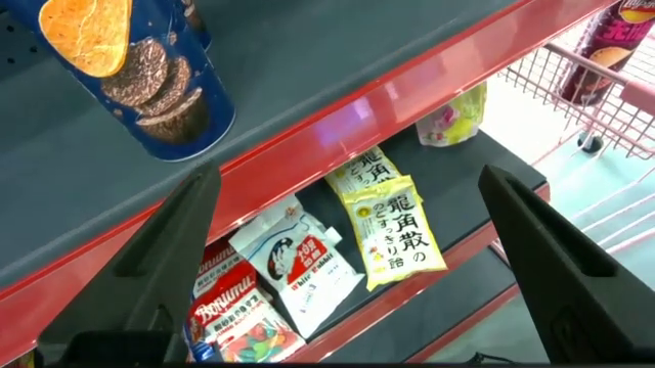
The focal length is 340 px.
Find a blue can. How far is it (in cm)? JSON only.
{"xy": [162, 93], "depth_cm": 18.1}
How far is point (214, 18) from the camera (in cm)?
32.7
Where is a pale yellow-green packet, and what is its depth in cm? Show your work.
Location: (399, 249)
Edge pixels: (358, 241), (426, 221)
Size in pixels = √((426 - 358)² + (241 - 221)²) = 71 px
Physical size ≈ 12.2 cm
Distance = focal length · physical size / size in pixels = 340 · 12.2 / 71 = 58.4 cm
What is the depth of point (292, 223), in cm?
60.4
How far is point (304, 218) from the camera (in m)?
0.606
